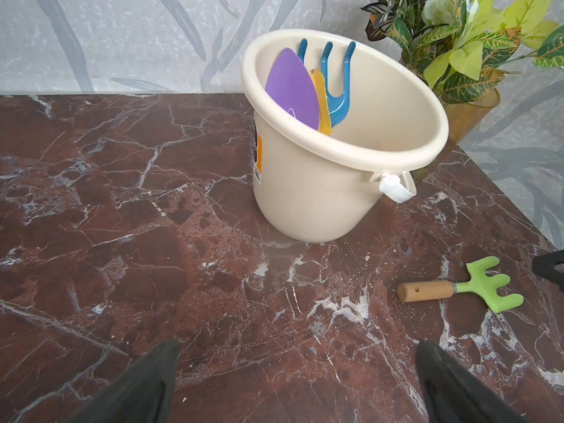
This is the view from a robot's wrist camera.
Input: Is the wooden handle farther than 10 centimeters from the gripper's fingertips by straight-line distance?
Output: yes
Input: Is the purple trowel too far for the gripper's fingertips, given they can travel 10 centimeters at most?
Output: yes
